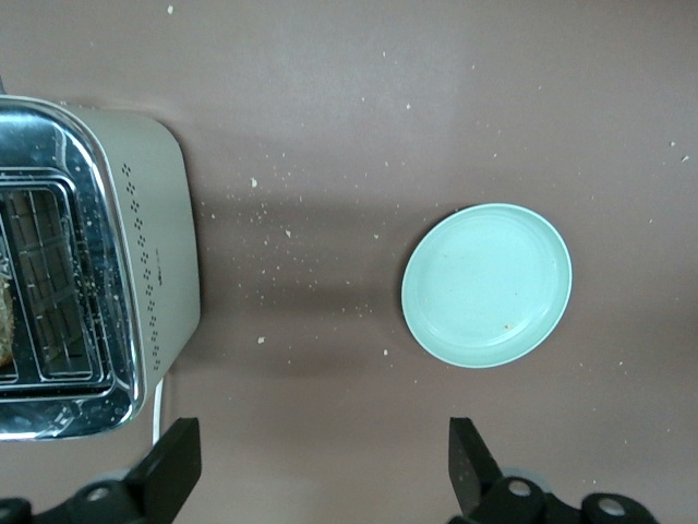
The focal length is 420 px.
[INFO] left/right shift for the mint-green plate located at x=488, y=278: 0.170 m right
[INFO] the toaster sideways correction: 0.161 m left
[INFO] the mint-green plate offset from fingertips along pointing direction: 0.338 m
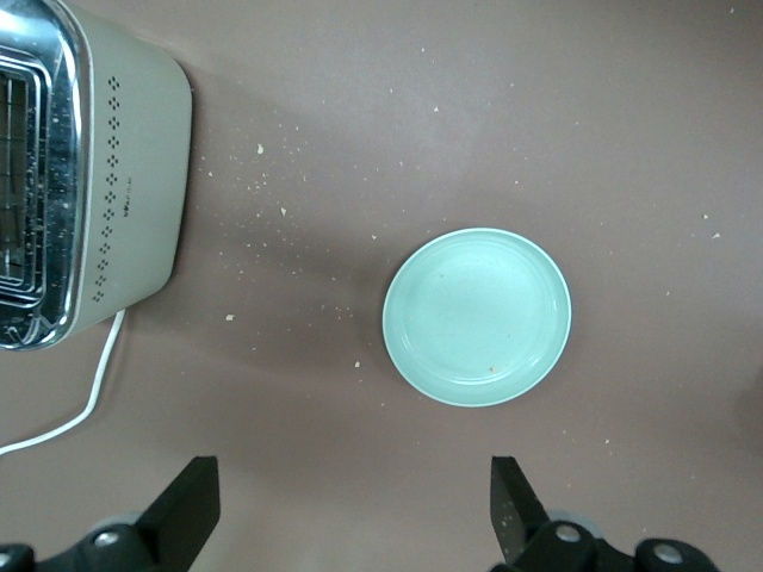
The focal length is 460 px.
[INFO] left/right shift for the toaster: 0.180 m left
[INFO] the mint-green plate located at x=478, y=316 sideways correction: 0.112 m right
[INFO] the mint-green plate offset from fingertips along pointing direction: 0.345 m
